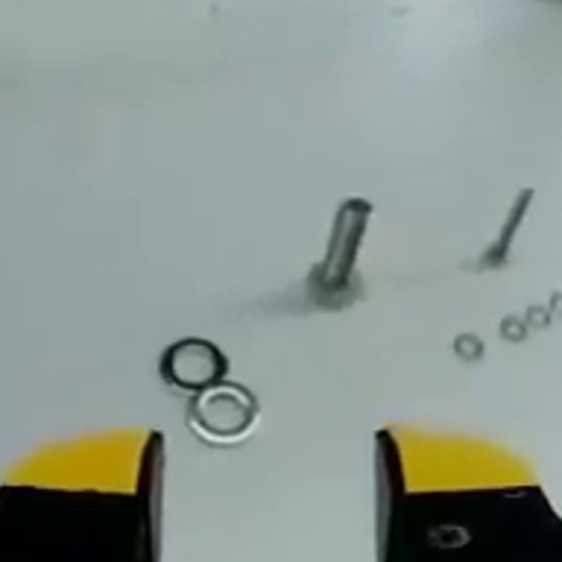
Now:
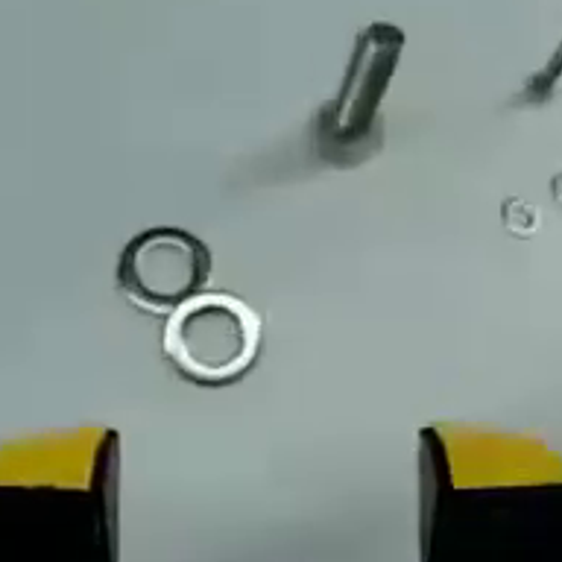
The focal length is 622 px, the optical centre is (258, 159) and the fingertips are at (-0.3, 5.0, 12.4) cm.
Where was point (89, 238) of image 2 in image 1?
[139, 341]
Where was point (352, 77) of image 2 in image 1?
[336, 240]
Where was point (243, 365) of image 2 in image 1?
[248, 435]
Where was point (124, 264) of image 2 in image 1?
[164, 360]
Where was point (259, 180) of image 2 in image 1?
[264, 315]
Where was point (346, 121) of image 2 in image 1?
[332, 275]
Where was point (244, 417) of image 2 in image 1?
[248, 470]
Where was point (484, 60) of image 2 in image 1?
[449, 234]
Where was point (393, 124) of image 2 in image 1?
[371, 280]
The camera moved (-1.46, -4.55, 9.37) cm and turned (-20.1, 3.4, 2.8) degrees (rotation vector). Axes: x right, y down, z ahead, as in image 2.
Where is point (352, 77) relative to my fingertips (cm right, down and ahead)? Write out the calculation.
Match in image 1: (336, 240)
Lens distortion: small
Without the rotation = (336, 240) rotated by (20.1, -3.4, -2.8) degrees = (298, 16)
Disparity in y = 16 - 77 = -61 px
Pixels from centre = 16 - 159 = -143 px
Depth = (focal length * move down - pixels from centre * move ahead) / disparity = (622 * (-4.55) - (-143) * 9.37) / (-61) = (-2830.1 - (-1339.91)) / (-61) = -1490.19 / (-61) = 24.4 cm
Right of the camera = (x - centre x) * depth / focal length = (352 - 258) * 24.4 / 622 = 3.7 cm
Down from the camera = (y - centre y) * depth / focal length = (77 - 159) * 24.4 / 622 = -3.2 cm
Offset = (right, down, depth) - fingertips = (3.7, -3.2, 24.4) - (-0.3, 5.0, 12.4) = (4.0, -8.2, 12.0) cm
Between the fingers? no
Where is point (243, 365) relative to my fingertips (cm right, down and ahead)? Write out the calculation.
Match in image 1: (248, 435)
Lens distortion: too large to triangulate
Depth by eye ~ 21.7 cm
Right of the camera ~ -0.6 cm
Down from the camera ~ 7.5 cm
Offset = (right, down, depth) - fingertips = (-0.6, 7.5, 21.7) - (-0.3, 5.0, 12.4) = (-0.3, 2.5, 9.3) cm
Between the fingers? no
